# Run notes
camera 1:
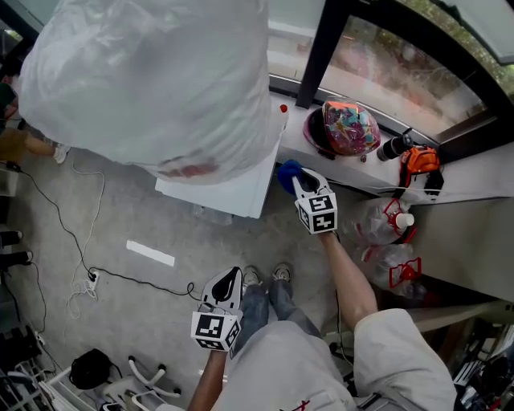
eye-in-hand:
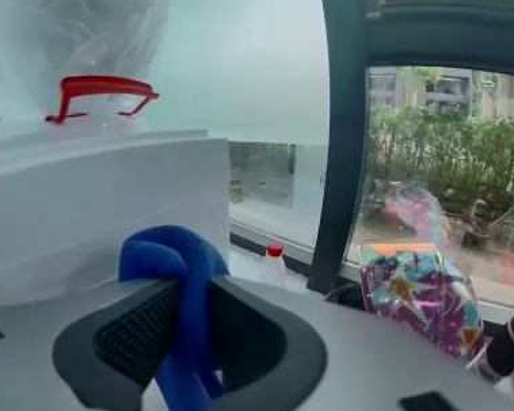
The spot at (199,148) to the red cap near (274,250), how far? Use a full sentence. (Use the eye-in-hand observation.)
The direct distance between the spot at (199,148) and the red cap near (274,250) works out to 313 millimeters.
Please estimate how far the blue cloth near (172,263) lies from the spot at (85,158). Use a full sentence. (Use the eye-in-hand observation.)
The distance from the blue cloth near (172,263) to the spot at (85,158) is 82 millimeters.
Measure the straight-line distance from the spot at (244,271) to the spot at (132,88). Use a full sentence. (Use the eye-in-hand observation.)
From the spot at (244,271) to the spot at (132,88) it is 630 millimeters.
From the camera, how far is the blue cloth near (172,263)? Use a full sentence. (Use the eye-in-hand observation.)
Seen from the camera, the blue cloth near (172,263) lies at a depth of 98 millimeters.
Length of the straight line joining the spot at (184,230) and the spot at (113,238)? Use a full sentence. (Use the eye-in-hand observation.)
The spot at (184,230) and the spot at (113,238) are 59 millimeters apart.
